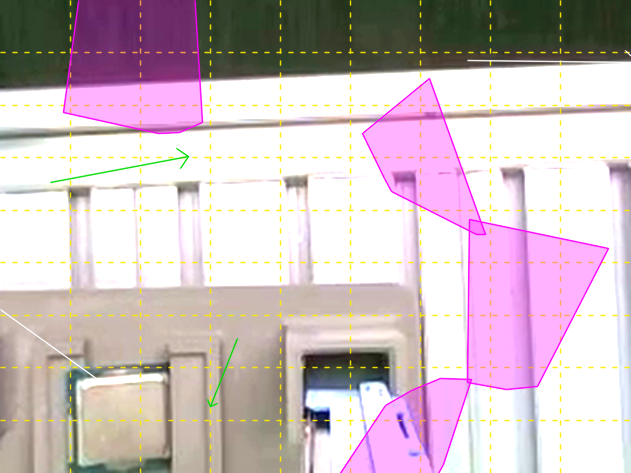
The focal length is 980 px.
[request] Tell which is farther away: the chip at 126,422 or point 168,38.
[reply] point 168,38
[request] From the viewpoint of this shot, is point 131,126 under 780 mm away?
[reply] Yes.
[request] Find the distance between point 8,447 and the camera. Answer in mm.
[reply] 345
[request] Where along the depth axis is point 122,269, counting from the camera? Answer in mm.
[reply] 355
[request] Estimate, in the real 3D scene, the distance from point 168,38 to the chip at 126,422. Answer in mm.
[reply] 892
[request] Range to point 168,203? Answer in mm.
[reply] 355
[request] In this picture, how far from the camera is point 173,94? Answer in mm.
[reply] 354
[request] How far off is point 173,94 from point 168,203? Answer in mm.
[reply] 40
